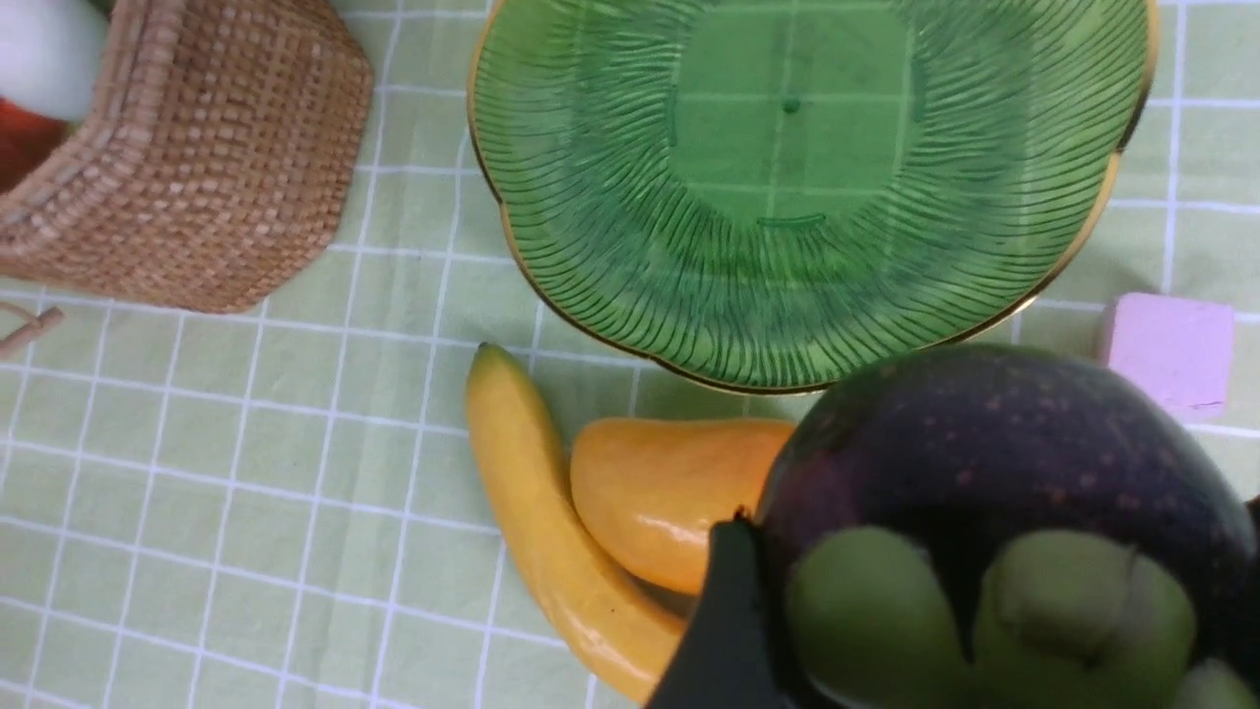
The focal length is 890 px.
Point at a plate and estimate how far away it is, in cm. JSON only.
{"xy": [802, 175], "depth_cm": 37.3}
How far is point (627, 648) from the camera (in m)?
0.33
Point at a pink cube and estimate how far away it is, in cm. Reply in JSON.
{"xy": [1165, 343], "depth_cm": 28.9}
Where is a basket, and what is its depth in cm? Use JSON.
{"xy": [177, 210], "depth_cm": 35.7}
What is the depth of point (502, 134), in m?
0.38
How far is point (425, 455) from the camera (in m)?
0.41
